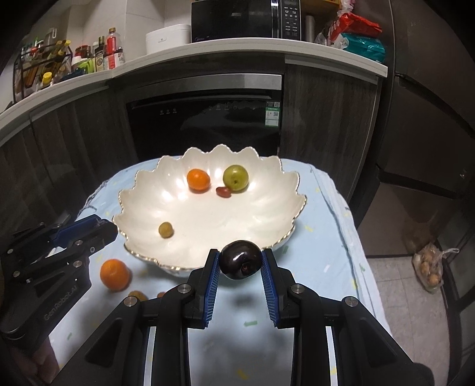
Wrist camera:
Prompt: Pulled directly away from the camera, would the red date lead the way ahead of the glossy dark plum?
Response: yes

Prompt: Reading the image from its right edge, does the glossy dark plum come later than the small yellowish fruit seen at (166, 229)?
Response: no

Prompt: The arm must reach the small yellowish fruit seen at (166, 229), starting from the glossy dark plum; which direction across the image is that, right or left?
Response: left

